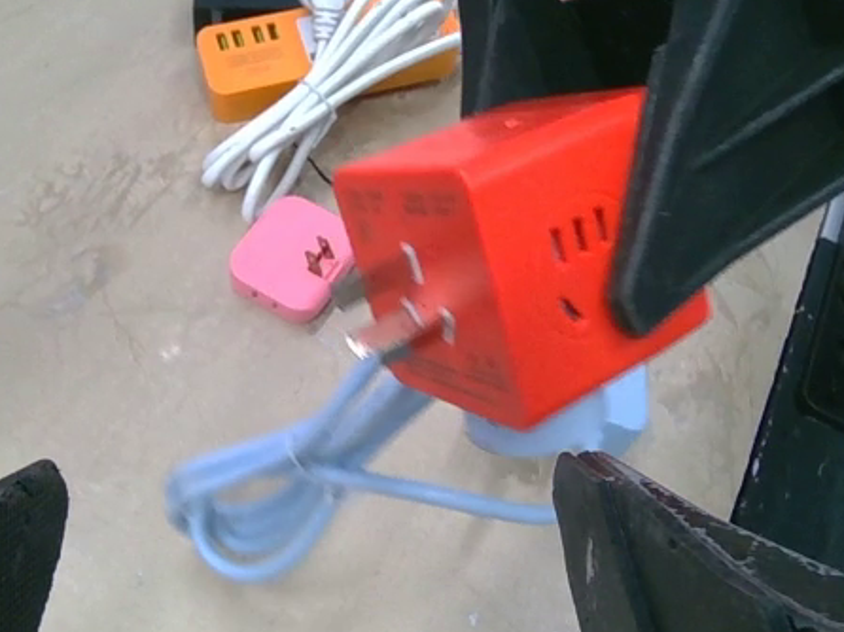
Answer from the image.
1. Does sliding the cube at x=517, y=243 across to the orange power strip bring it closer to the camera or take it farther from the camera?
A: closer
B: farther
B
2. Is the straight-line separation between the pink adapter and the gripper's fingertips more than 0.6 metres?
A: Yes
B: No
B
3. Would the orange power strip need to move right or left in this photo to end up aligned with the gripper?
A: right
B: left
A
